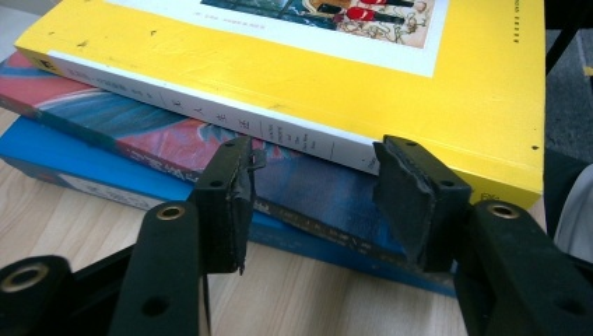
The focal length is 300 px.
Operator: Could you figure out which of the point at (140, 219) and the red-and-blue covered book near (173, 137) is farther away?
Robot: the point at (140, 219)
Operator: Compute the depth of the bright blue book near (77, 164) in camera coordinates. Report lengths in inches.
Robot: 5.6 inches
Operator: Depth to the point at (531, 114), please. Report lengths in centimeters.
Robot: 10.0 centimeters
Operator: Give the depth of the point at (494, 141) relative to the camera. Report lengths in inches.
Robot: 3.7 inches
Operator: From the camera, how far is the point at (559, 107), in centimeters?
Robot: 102.6 centimeters
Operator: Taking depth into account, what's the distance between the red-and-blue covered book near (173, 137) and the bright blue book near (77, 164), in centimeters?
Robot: 5.6 centimeters
